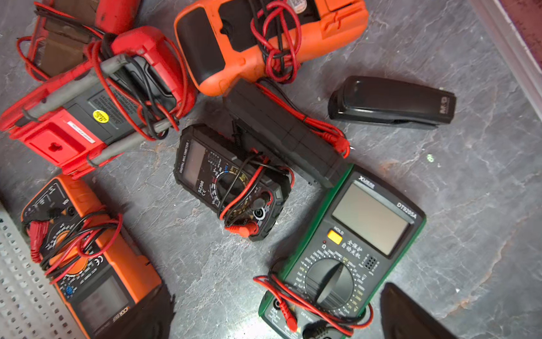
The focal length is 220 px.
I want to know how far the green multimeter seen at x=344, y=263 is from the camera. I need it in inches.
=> 8 inches
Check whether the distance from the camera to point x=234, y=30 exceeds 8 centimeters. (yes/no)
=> Yes
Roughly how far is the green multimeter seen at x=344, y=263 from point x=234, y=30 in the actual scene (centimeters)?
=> 22 centimeters
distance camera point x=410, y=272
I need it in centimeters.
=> 22 centimeters
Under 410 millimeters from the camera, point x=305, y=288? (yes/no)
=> Yes
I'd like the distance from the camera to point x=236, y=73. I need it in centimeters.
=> 19 centimeters
